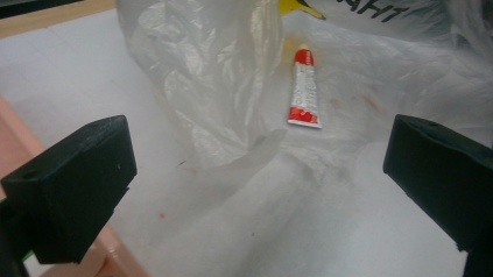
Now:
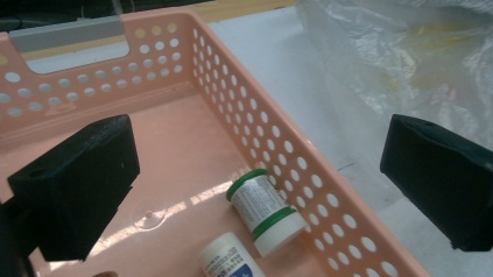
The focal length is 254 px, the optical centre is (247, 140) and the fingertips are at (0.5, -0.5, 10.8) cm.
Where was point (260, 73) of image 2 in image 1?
[92, 76]
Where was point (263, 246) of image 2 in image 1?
out of view
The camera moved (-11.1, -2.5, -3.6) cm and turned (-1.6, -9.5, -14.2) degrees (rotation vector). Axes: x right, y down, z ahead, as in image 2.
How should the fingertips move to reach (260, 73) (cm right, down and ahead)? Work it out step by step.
Match in image 1: (92, 76)
Lens distortion: small
Without the rotation = (92, 76) rotated by (1.6, 9.5, 14.2) degrees = (163, 45)
Parallax in x = 163 - 260 = -97 px
Pixels from centre = 163 - 247 = -84 px
Depth = (focal length * move right - pixels from centre * move ahead) / parallax = (254 * (-11.1) - (-84) * (-3.6)) / (-97) = (-2819.4 - 302.4) / (-97) = -3121.8 / (-97) = 32.2 cm
Right of the camera = (x - centre x) * depth / focal length = (260 - 247) * 32.2 / 254 = 1.6 cm
Down from the camera = (y - centre y) * depth / focal length = (73 - 140) * 32.2 / 254 = -8.5 cm
Offset = (right, down, depth) - fingertips = (1.6, -8.5, 32.2) - (0.5, -0.5, 10.8) = (1.1, -8.0, 21.4) cm
Between the fingers? no
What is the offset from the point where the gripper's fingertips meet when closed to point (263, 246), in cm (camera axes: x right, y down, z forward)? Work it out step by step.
Match in image 1: out of view, so can't triangulate
Depth ≈ 16.9 cm
Right of the camera = (x - centre x) * depth / focal length = (263 - 247) * 16.9 / 254 = 1.1 cm
Down from the camera = (y - centre y) * depth / focal length = (246 - 140) * 16.9 / 254 = 7.1 cm
Offset = (right, down, depth) - fingertips = (1.1, 7.1, 16.9) - (0.5, -0.5, 10.8) = (0.6, 7.6, 6.1) cm
Between the fingers? no
